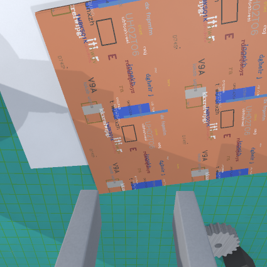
In this image, the depth of the gear near (x=222, y=238) is roughly 27.2 centimetres.
In this image, the depth of the book near (x=200, y=80) is roughly 17.4 centimetres.
In this image, the depth of the block near (x=241, y=266) is roughly 28.1 centimetres.
In this image, the depth of point (x=7, y=262) is roughly 32.1 centimetres.
In this image, the depth of point (x=129, y=137) is roughly 20.0 centimetres.
In this image, the depth of point (x=212, y=185) is roughly 24.7 centimetres.
Point (x=212, y=185) and the gear near (x=222, y=238) sit about 7.3 centimetres from each other.
